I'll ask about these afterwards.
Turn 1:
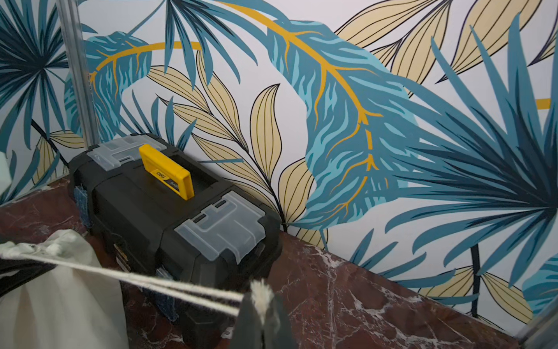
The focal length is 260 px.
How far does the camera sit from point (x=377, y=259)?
65.4 centimeters.
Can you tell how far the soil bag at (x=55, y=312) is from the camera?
23.5 centimeters.
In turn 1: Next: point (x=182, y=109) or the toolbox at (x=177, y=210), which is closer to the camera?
The toolbox at (x=177, y=210).
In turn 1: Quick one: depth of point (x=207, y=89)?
60.7 centimeters.
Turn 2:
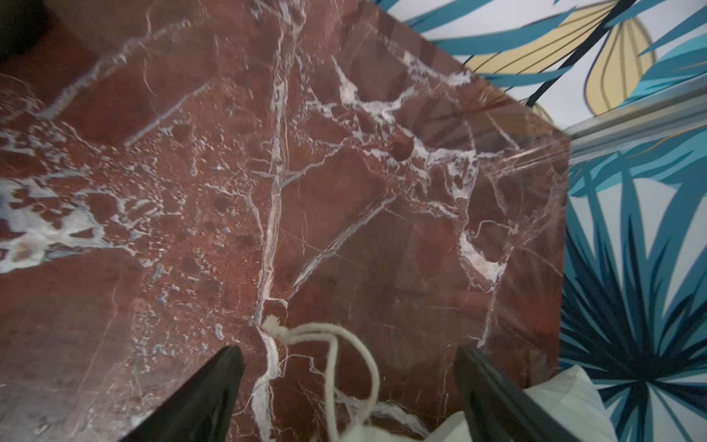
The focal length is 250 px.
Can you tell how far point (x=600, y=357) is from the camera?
29.2 centimeters.
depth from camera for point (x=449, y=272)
23.9 centimeters.
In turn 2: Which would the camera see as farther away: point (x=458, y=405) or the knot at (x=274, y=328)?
Point (x=458, y=405).
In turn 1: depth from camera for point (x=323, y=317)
53.7 centimeters.
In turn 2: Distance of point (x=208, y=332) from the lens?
16.4 centimeters.
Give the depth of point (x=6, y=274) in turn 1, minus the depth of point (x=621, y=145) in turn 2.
-11.9 centimeters.
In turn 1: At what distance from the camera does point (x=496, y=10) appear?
40.2 centimeters.
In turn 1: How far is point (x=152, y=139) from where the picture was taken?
57.6 centimeters.
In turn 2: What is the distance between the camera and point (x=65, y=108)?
15.0 centimeters.
